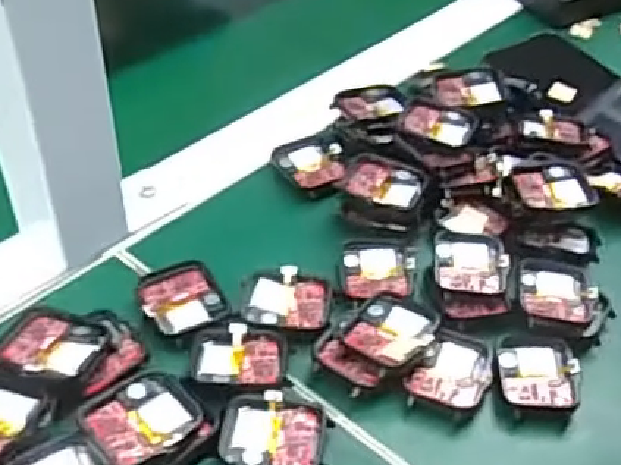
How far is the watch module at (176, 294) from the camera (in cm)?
40.7
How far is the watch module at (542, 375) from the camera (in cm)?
39.0
